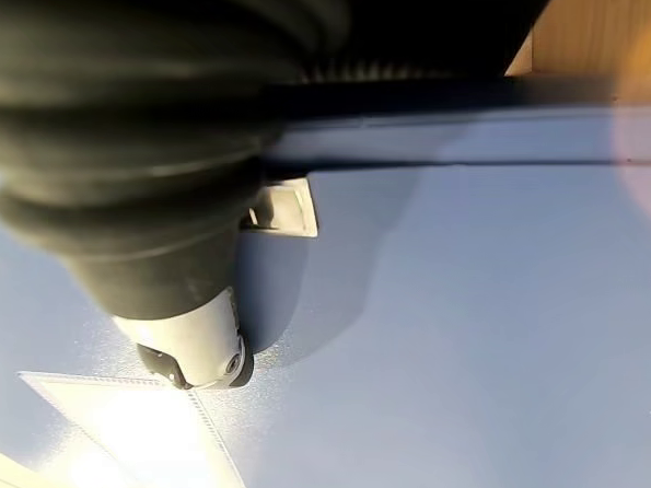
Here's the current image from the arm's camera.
In this image, is the surface at x=313, y=187 over 4 cm away from the camera?
1) No 2) Yes
2) Yes
need distance the surface at x=313, y=187 to the surface at x=287, y=192
0.6 cm
The surface at x=510, y=383: less than 20 cm from camera?
1) No 2) Yes
2) Yes
The surface at x=393, y=174 to the surface at x=416, y=349, how far?
1) 9.3 cm 2) 2.6 cm 3) 4.9 cm
3) 4.9 cm
Looking at this photo, is the surface at x=416, y=349 or the surface at x=88, y=383 farther from where the picture was taken?
1) the surface at x=88, y=383 2) the surface at x=416, y=349
1) the surface at x=88, y=383
I need to know which is nearer the camera, the surface at x=556, y=396 or the surface at x=393, y=174.
1) the surface at x=556, y=396 2) the surface at x=393, y=174
2) the surface at x=393, y=174
So how far away from us is the surface at x=287, y=192 in this picture?
1) 7.1 cm 2) 3.5 cm 3) 14.5 cm
1) 7.1 cm
